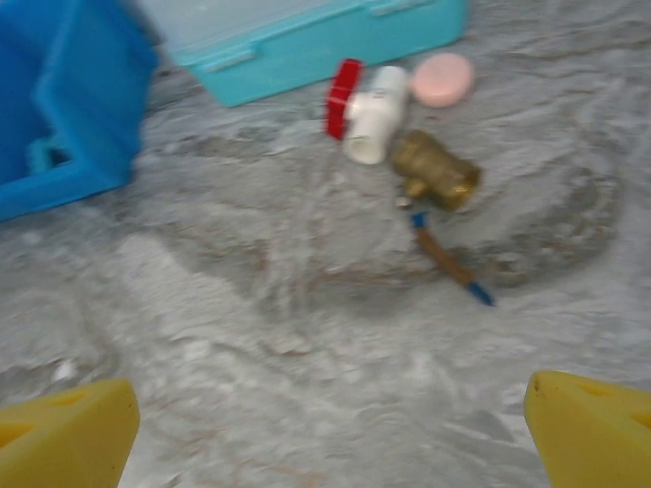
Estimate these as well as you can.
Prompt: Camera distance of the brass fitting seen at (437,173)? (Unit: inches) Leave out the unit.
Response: 10.4

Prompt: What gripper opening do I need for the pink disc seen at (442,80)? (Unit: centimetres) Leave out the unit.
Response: 4.9

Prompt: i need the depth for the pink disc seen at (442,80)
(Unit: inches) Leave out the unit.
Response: 12.4

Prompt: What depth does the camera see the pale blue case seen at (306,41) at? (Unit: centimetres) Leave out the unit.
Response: 33.7

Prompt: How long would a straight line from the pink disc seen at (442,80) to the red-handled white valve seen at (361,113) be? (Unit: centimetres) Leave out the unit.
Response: 7.2

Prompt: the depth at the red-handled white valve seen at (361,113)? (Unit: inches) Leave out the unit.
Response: 12.0

